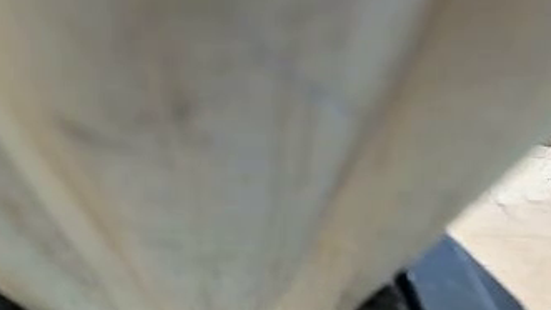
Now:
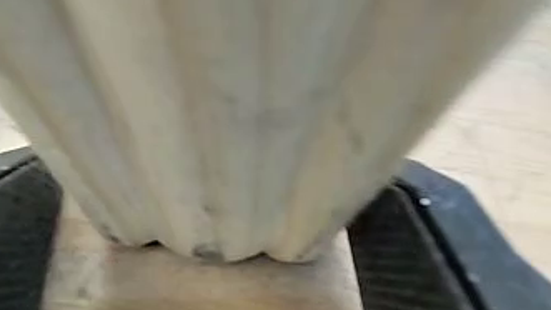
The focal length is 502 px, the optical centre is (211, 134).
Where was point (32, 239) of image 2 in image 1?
on the gripper
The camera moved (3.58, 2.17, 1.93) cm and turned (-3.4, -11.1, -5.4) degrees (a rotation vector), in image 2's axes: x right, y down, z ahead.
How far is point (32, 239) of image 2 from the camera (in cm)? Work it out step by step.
Same point in image 1: it moves with the camera, so can't triangulate
Depth ≈ 8.3 cm
